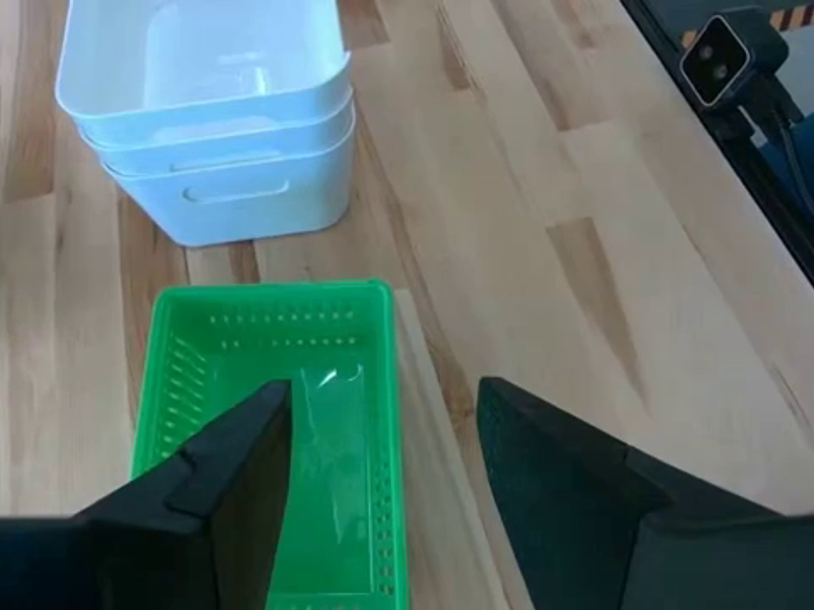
(1) how far r the fingers from the green basket seen at x=335, y=439
Use cm. Answer in JSON.
Solution: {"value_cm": 19.3}
